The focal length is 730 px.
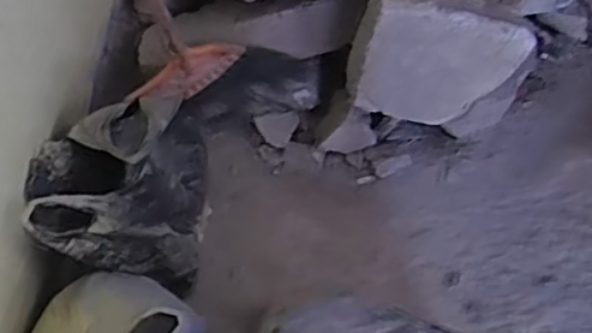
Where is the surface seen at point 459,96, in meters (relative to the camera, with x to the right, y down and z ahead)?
(0.262, -0.112, 1.190)

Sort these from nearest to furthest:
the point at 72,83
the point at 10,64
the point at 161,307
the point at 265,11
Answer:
the point at 10,64, the point at 161,307, the point at 72,83, the point at 265,11

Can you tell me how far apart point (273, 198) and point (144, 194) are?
0.873ft

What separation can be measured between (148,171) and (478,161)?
59.9 centimetres

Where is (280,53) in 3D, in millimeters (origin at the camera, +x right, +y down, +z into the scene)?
(-27, -190, 1221)

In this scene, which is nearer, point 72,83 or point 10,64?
point 10,64

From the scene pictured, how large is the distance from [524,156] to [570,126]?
0.11 metres

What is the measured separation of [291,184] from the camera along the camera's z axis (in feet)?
3.93

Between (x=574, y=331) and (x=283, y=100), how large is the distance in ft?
1.98

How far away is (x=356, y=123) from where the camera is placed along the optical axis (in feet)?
4.08

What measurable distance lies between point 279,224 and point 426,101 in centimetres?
30.9

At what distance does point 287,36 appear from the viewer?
120.4cm

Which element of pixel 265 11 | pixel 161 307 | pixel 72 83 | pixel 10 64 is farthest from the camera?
pixel 265 11

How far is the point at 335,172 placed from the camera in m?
1.24

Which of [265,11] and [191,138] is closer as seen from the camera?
[191,138]

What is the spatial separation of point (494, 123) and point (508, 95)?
0.178 ft

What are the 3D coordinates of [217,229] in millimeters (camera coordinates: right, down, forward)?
(-129, 103, 1190)

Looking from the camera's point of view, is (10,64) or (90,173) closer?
(10,64)

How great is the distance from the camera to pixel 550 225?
126.5 cm

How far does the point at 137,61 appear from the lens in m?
1.20

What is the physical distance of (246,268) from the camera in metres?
1.16

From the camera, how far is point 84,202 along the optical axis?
0.88m

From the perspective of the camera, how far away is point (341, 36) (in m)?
1.21
